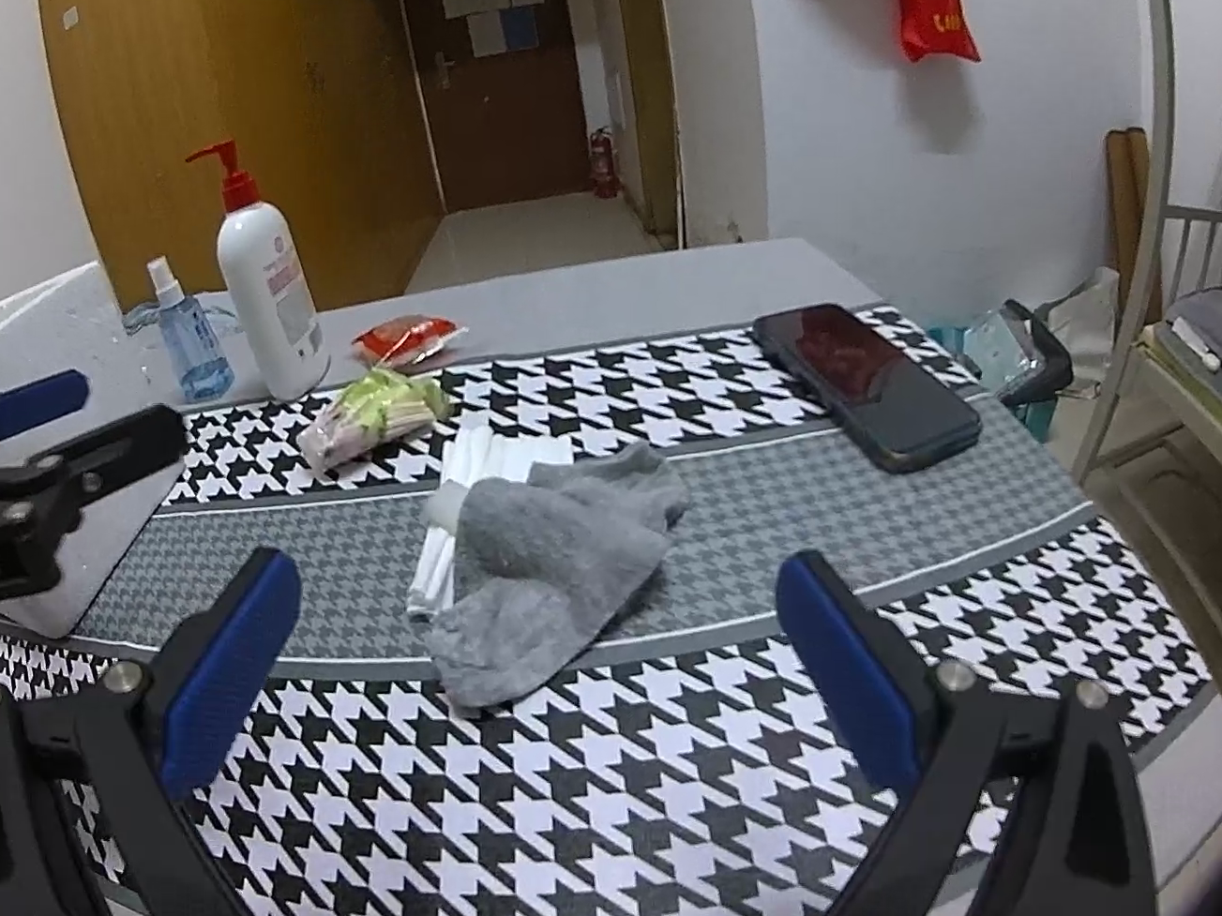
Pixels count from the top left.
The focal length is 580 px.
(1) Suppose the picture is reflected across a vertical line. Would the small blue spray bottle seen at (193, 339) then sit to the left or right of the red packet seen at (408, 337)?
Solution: right
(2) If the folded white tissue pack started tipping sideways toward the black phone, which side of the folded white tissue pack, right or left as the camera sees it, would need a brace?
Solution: right
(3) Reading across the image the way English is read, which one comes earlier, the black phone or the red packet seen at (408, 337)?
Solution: the red packet
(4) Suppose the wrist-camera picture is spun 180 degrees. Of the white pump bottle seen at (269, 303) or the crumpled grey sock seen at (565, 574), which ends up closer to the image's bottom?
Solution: the white pump bottle
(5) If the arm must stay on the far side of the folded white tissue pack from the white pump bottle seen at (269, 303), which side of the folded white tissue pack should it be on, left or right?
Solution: right
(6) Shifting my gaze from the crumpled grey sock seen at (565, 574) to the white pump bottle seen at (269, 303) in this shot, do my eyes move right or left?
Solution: left
